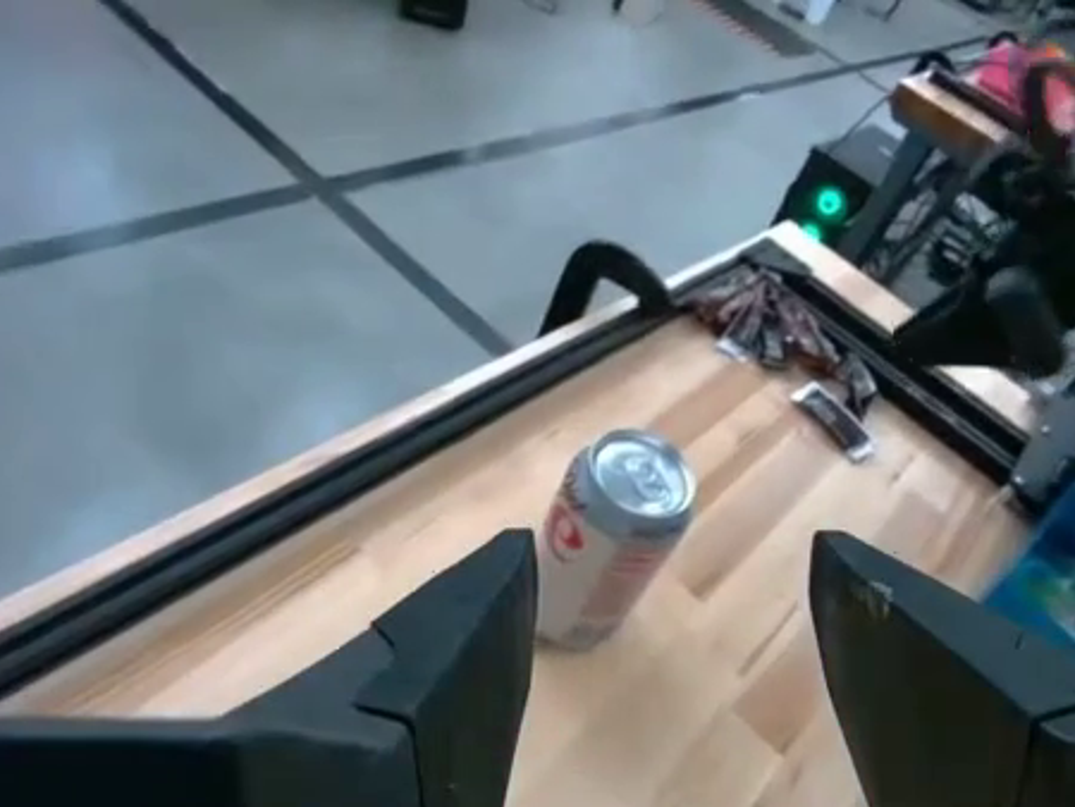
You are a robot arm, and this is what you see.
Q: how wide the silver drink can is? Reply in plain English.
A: Around 6.0 centimetres across.
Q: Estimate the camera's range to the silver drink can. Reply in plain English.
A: Roughly 35.9 centimetres.
